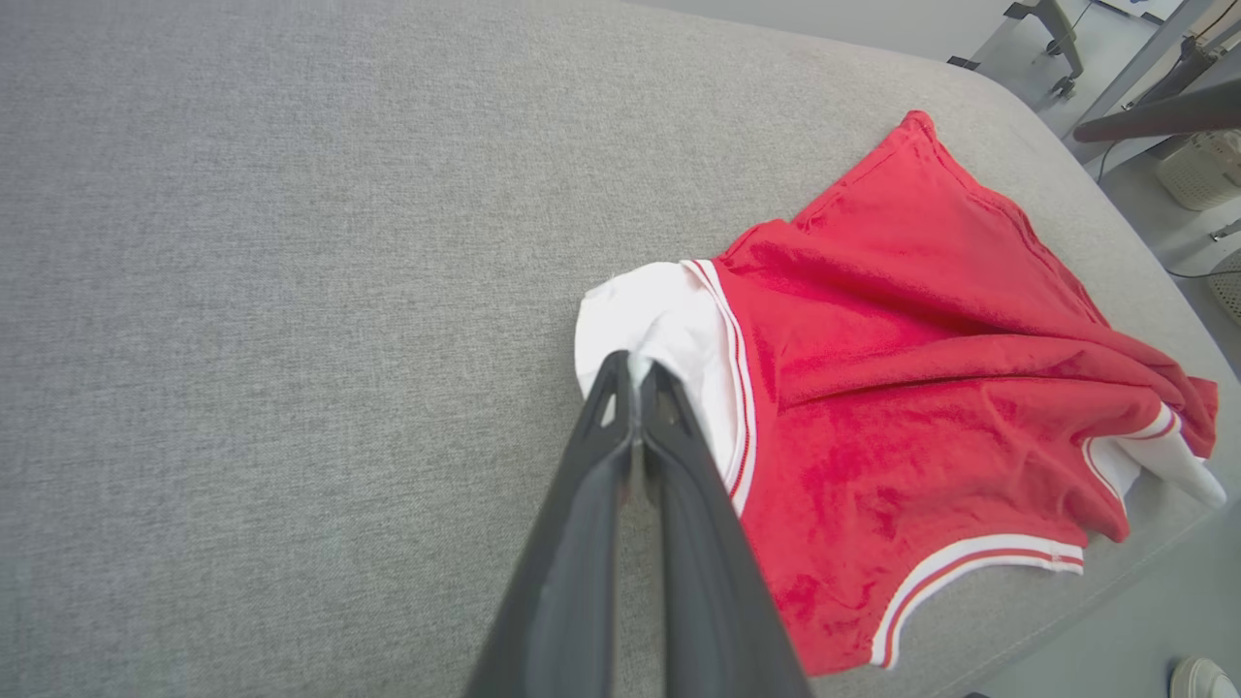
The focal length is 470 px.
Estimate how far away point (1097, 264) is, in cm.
37.7
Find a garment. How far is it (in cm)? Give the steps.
Pixel: (937, 415)
Endpoints: (801, 213), (996, 563)
Apparent size = sqrt((996 - 801)**2 + (563 - 213)**2) = 401 px
Real size ~ 20.7 cm
Depth = focal length * real size / apparent size = 470 * 20.7 / 401 = 24.3 cm
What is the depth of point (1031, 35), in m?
1.86
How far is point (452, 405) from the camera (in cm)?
18.1
